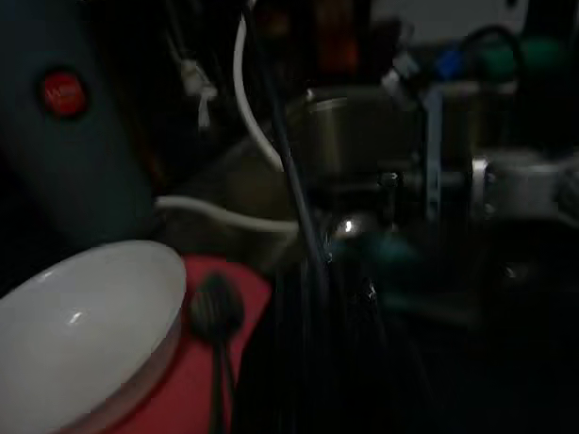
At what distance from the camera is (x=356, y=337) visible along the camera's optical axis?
2.84 inches

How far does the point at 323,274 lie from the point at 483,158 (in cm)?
26.5

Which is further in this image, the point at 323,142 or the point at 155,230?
the point at 323,142

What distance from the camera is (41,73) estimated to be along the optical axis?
0.32 m

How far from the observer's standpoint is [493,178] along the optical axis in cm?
30.0

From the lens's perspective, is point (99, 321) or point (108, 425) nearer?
point (108, 425)

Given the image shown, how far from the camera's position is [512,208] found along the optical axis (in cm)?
30.1

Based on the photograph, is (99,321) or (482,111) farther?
(482,111)

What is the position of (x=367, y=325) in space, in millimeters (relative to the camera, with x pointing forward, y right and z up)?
(75, 15, -21)

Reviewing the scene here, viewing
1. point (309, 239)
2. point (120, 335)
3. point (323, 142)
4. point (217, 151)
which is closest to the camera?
point (309, 239)

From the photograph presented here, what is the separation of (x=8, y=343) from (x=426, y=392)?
0.977 feet

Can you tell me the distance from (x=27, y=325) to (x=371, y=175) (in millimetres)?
290

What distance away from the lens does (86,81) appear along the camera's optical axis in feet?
1.14

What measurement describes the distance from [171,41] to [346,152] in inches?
14.74

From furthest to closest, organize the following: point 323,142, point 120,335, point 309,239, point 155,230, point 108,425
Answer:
point 323,142, point 155,230, point 120,335, point 108,425, point 309,239

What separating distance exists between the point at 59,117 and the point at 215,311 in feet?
0.73

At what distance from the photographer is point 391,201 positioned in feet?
1.08

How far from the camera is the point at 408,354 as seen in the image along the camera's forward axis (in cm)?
7.0

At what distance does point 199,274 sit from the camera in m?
0.32

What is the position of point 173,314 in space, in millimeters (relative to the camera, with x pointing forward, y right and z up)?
(233, -70, -59)

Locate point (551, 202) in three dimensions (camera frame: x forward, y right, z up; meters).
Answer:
(0.290, 0.200, 0.011)

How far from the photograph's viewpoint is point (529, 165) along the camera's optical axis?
0.946 ft

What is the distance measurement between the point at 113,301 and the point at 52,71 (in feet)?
0.66
